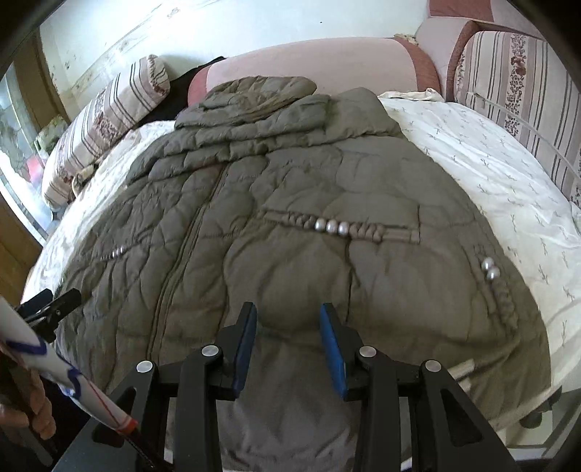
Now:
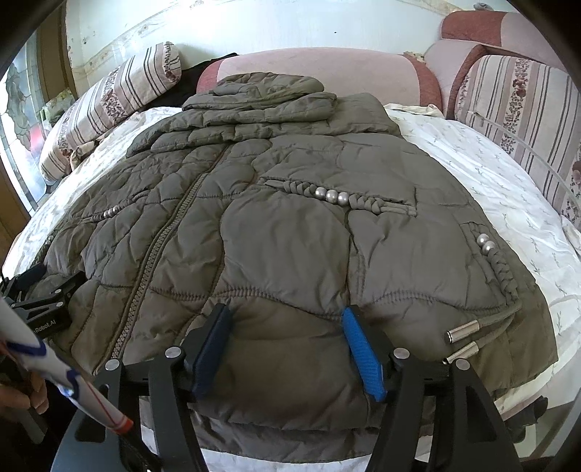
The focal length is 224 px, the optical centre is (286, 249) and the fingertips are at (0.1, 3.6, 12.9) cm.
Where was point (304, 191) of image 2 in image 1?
[303, 225]
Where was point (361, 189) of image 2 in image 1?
[361, 217]
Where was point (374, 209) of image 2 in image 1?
[375, 239]
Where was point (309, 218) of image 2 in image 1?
[309, 255]
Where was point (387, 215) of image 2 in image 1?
[389, 244]
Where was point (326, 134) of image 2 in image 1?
[323, 143]
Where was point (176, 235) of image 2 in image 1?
[183, 282]
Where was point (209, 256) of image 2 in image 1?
[214, 302]
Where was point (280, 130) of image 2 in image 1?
[275, 144]
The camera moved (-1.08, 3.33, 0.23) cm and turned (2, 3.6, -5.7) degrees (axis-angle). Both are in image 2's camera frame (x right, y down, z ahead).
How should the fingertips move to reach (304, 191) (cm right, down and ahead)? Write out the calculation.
Match in image 1: (303, 225)
Lens distortion: small
Corrected for the turn = (303, 225) rotated by (-2, -3.6, 5.7) degrees = (291, 234)
Disparity in y = 234 - 191 = 43 px
Pixels from centre = 234 - 249 = -15 px
Depth = (focal length × move down - pixels from centre × move ahead) / disparity = (224 × 3.33 - (-15) × 0.23) / 43 = (745.92 - (-3.45)) / 43 = 749.37 / 43 = 17.4 cm
Right of the camera = (x - centre x) × depth / focal length = (304 - 286) × 17.4 / 224 = 1.4 cm
Down from the camera = (y - centre y) × depth / focal length = (191 - 249) × 17.4 / 224 = -4.5 cm
Offset = (right, down, depth) - fingertips = (1.4, -4.5, 17.4) - (0.1, 3.6, 12.9) = (1.3, -8.1, 4.5) cm
If I closed now, would that point be between the fingertips? no
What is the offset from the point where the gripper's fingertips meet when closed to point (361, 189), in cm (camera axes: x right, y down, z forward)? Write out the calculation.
Match in image 1: (361, 217)
Lens distortion: small
Corrected for the turn = (361, 217) rotated by (-2, -3.6, 5.7) degrees = (348, 232)
Disparity in y = 232 - 189 = 43 px
Pixels from centre = 232 - 249 = -17 px
Depth = (focal length × move down - pixels from centre × move ahead) / disparity = (224 × 3.33 - (-17) × 0.23) / 43 = (745.92 - (-3.91)) / 43 = 749.83 / 43 = 17.4 cm
Right of the camera ≈ 6.2 cm
Down from the camera ≈ -5.0 cm
Offset = (right, down, depth) - fingertips = (6.2, -5.0, 17.4) - (0.1, 3.6, 12.9) = (6.1, -8.6, 4.5) cm
If I closed now, would that point be between the fingertips? no
